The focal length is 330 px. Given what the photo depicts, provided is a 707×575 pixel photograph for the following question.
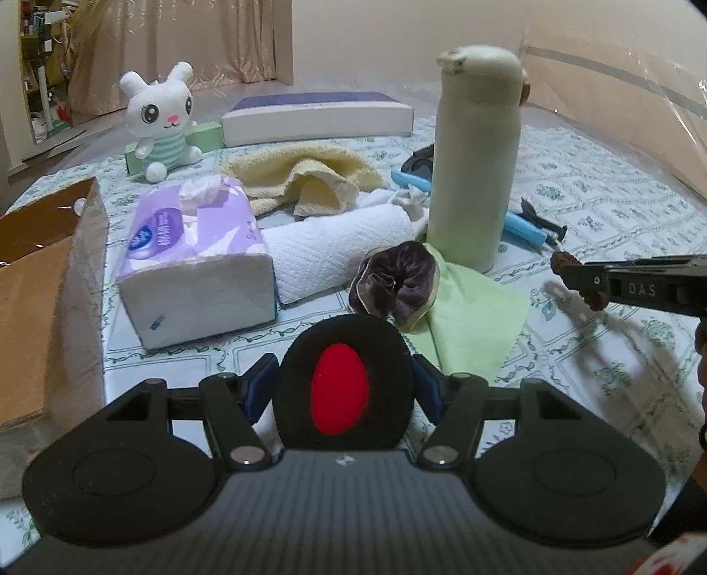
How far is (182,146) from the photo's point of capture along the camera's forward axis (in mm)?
459

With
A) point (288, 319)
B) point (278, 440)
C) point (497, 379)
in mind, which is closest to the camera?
point (278, 440)

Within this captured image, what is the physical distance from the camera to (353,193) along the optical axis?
30.1 centimetres

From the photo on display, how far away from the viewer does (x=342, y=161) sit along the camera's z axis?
326 millimetres

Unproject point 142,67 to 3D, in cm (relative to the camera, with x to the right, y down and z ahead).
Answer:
(-122.8, -128.9, 140.8)

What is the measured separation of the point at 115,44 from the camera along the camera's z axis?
1234mm

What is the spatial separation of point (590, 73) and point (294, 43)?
1.339 metres

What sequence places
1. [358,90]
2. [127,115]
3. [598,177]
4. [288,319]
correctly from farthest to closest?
1. [358,90]
2. [598,177]
3. [127,115]
4. [288,319]

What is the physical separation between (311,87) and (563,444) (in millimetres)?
1357

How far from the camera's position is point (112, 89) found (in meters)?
1.412

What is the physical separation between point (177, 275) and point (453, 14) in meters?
1.695

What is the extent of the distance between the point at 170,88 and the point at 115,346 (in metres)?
0.400

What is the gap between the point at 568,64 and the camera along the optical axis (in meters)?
1.055

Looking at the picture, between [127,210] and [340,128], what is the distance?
0.381 meters

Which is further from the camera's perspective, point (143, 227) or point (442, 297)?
point (442, 297)

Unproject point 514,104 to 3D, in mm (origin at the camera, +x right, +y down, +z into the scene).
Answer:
(118, -122, 183)

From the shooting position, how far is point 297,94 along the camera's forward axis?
664mm

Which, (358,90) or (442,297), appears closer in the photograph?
(442,297)

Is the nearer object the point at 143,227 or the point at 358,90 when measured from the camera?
the point at 143,227

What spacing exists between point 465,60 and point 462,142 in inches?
2.30

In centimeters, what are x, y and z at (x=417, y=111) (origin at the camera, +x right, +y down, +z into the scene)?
(19.3, -44.1, 77.0)

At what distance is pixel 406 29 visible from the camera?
1143mm

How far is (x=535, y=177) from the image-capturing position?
44.3 cm
